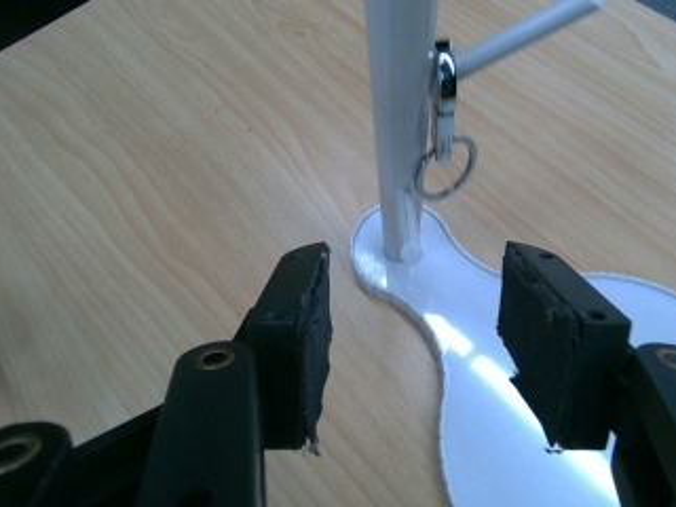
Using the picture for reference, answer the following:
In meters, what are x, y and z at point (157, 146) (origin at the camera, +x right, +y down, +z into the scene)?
(-0.124, -0.074, 0.329)

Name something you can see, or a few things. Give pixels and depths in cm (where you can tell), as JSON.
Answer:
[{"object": "peg", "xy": [520, 34], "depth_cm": 12.5}, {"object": "keyring", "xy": [444, 148]}]

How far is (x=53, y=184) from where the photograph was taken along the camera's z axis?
32.7cm

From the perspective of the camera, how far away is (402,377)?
242mm

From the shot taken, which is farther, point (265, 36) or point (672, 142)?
point (265, 36)

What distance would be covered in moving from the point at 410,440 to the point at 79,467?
0.194m

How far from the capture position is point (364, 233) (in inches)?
10.48

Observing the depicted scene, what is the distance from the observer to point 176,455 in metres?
0.054

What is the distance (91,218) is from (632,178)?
34.5 cm

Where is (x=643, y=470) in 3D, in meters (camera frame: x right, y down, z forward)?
(0.044, 0.031, 0.062)

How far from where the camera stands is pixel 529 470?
20.3 centimetres

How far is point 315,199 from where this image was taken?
0.294 metres

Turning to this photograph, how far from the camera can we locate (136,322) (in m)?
0.277

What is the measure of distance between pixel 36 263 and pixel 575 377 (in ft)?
1.066

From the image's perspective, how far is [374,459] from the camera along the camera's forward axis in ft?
0.748

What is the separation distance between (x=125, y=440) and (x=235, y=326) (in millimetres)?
204

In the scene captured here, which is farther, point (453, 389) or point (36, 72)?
point (36, 72)

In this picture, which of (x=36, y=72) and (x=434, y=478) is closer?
(x=434, y=478)
